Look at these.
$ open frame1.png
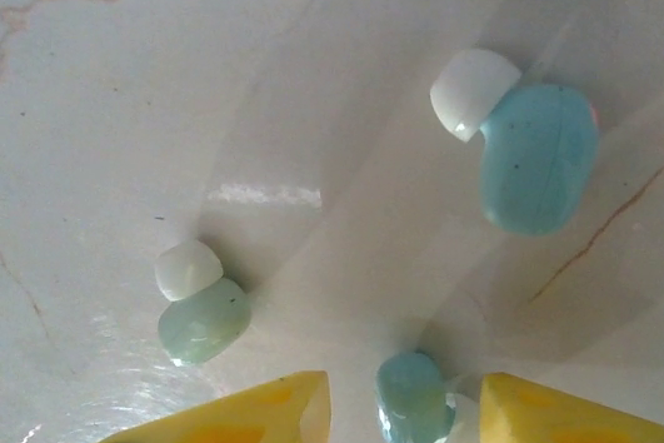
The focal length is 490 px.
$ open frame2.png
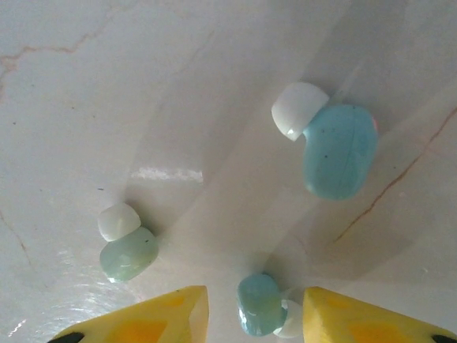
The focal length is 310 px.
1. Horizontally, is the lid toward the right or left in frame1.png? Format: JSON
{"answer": "right"}
